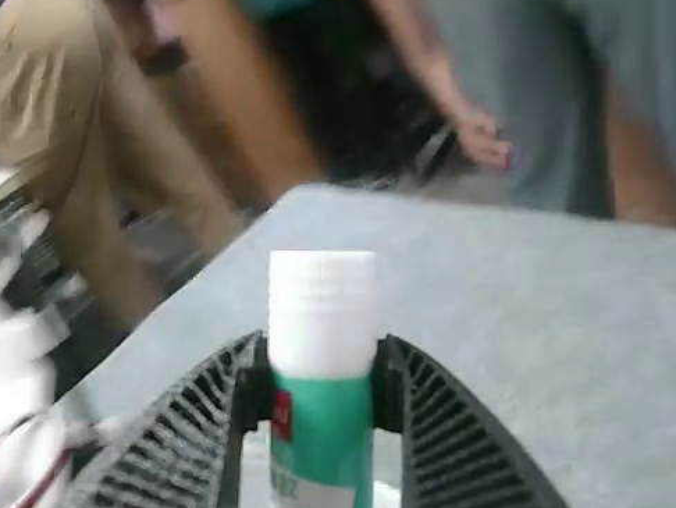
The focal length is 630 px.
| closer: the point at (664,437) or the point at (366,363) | The point at (366,363) |
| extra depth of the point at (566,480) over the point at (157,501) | 12 inches |
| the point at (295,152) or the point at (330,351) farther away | The point at (295,152) |
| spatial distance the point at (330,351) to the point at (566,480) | 13 inches |
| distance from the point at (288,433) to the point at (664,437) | 14 inches |
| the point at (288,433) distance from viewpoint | 5 inches |
